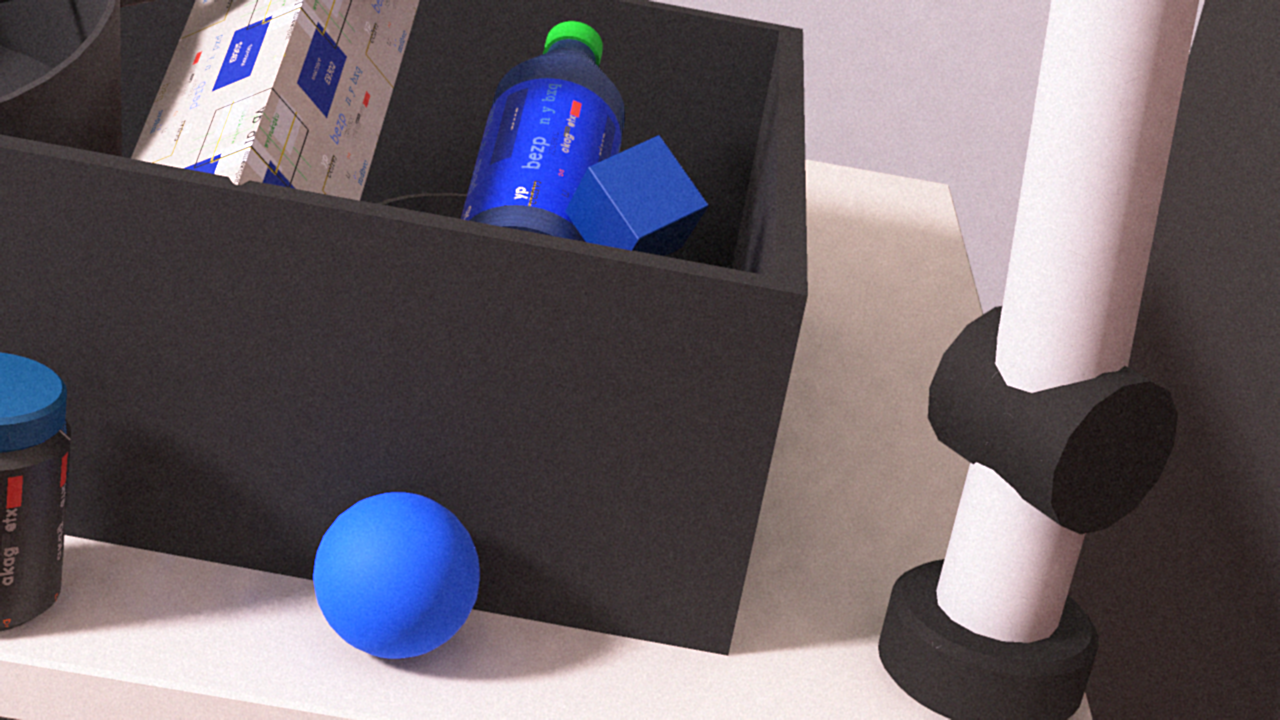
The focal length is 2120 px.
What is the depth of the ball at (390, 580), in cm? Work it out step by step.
Real size ≈ 6.5 cm
Opposite edges: (338, 634), (455, 516)
Apparent size = sqrt((455 - 338)^2 + (634 - 516)^2) = 166 px
Distance from the camera = focal length * real size / apparent size = 2120 * 6.5 / 166 = 83.0 cm
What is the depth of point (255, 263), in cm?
84.9
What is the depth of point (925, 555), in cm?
102.1
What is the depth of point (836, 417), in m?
1.15
